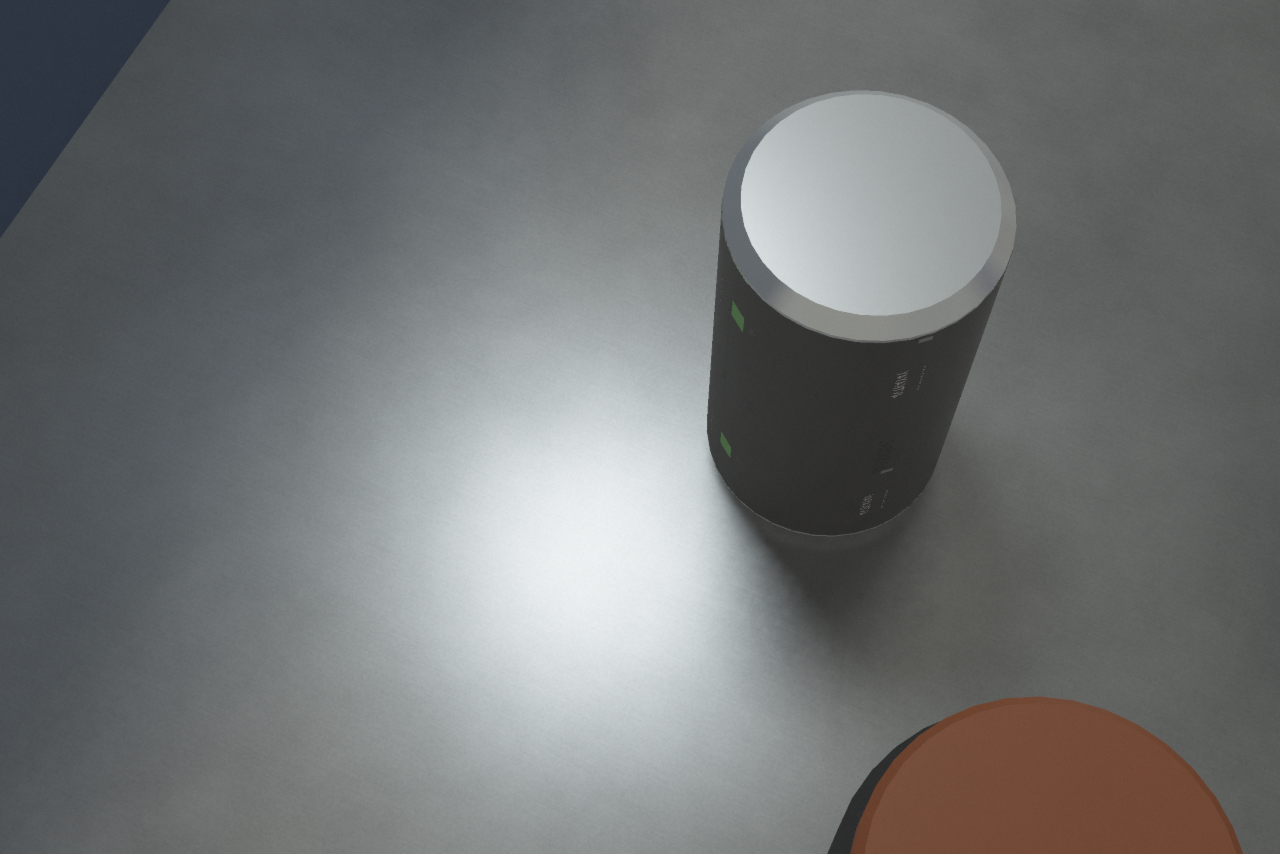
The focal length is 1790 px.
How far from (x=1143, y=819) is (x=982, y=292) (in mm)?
116

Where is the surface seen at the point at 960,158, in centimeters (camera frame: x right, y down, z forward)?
(7.2, -6.0, 40.3)

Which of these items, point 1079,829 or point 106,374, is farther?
point 106,374

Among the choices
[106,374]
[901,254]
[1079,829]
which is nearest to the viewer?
[1079,829]

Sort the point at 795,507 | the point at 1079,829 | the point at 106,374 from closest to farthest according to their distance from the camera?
the point at 1079,829, the point at 795,507, the point at 106,374

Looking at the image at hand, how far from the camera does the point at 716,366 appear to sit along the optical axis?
0.455 metres

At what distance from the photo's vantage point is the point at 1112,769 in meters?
0.358

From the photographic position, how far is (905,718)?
47.3 cm

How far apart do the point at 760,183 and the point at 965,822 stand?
146 mm

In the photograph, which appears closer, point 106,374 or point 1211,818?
point 1211,818

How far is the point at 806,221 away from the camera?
396mm

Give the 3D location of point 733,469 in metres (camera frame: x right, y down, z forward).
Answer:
(0.025, 0.011, 0.483)

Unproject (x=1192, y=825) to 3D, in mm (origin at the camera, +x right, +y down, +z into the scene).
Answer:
(109, 79, 353)

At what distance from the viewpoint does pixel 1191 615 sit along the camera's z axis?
485 mm

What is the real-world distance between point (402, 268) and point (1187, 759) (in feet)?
0.855

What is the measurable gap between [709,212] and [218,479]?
165mm

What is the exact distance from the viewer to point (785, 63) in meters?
0.564

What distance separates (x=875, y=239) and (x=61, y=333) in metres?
0.256

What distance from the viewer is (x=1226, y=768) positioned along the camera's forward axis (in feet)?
1.532

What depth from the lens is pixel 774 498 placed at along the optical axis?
0.477m

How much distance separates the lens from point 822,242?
0.394 m

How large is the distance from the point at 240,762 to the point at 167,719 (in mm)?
24

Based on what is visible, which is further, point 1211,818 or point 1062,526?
point 1062,526
